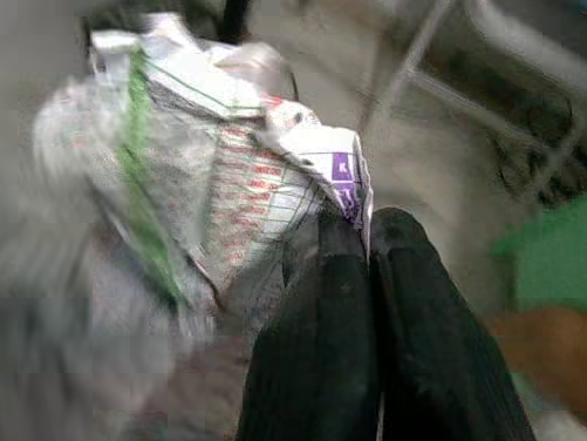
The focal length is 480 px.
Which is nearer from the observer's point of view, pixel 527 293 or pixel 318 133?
pixel 318 133

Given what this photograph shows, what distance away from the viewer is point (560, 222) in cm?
83.8

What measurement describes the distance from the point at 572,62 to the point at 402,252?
2.816 ft

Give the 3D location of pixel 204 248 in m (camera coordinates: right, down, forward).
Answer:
(-0.020, 0.006, 0.109)

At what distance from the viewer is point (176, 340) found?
108 mm

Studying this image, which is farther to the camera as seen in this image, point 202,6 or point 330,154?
point 202,6

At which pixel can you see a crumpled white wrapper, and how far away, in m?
[212,168], 0.102 m

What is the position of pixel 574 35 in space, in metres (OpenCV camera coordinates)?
(0.487, -0.319, 0.785)

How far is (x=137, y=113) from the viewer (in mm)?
99

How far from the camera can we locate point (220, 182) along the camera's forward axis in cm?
10.3

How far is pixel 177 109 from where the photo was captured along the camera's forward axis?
98mm

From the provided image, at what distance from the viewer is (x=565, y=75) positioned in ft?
2.54

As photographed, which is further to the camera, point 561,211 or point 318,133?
point 561,211

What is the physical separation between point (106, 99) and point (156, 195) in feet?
0.07

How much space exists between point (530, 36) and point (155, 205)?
2.703 feet

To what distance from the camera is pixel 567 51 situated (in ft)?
2.48

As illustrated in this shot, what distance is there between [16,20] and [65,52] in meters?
0.11

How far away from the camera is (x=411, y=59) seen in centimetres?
91.4
